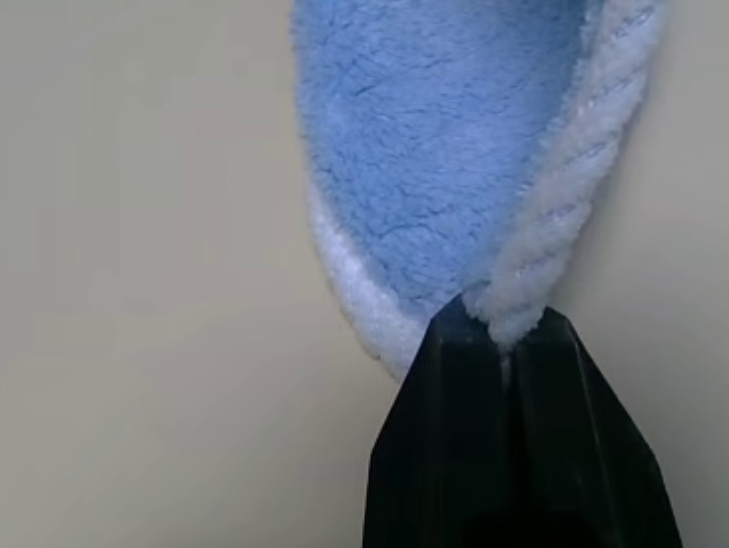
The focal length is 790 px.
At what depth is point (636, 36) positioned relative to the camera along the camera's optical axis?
0.346 ft

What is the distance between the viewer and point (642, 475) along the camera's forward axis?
0.261ft

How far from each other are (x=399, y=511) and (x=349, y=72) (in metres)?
0.090

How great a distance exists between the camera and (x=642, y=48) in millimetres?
106

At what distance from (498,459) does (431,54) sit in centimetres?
8.6

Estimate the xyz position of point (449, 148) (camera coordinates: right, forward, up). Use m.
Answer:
(0.015, 0.137, 0.022)

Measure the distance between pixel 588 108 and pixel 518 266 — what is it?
0.081 ft

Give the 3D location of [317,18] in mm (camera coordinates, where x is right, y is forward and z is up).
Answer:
(-9, 148, 48)

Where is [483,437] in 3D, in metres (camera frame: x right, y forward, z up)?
(0.013, 0.084, -0.017)

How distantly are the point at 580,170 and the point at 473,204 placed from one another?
0.086 ft

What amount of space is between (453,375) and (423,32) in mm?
76

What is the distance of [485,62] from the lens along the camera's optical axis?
0.462ft

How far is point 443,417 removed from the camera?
3.41 inches

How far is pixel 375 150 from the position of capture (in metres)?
0.139

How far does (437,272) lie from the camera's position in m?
0.128

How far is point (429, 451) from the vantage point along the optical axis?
0.273 ft

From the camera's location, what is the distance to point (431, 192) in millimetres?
134
